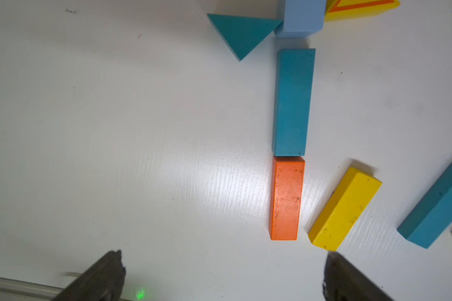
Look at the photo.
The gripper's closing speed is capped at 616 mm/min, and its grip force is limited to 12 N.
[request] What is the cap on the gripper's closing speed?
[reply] 616 mm/min
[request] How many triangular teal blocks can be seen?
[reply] Just one.
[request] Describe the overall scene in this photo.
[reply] Several colourful toy blocks lie on a white surface, seen from above. Most are in the upper middle and on the right, while the left side is mostly empty. Two dark gripper fingers show at the bottom edge.
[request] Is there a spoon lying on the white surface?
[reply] No, there is no spoon in view.
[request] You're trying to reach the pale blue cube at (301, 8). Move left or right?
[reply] right
